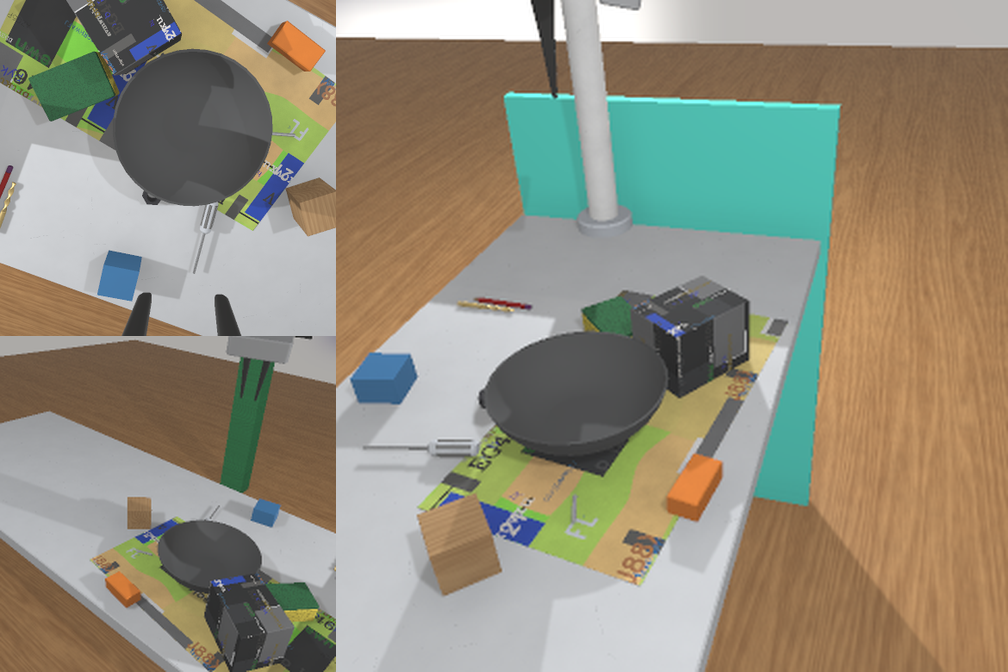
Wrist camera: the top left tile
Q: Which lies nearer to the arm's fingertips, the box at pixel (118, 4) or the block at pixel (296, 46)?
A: the box
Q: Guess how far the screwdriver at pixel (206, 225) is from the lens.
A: 43.5 centimeters
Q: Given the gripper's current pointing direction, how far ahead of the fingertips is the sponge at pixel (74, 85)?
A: 30.1 centimeters
